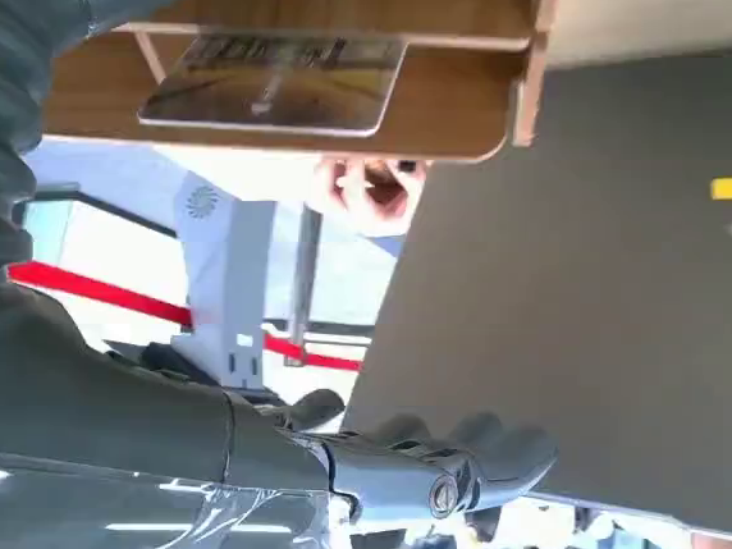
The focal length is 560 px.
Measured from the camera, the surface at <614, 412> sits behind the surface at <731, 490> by 3.0 centimetres.
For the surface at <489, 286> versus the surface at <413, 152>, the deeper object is the surface at <489, 286>.
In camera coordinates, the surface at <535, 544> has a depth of 183.3 centimetres.
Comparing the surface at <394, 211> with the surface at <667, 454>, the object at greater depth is the surface at <394, 211>.
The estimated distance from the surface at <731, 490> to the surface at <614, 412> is 4.3 centimetres.
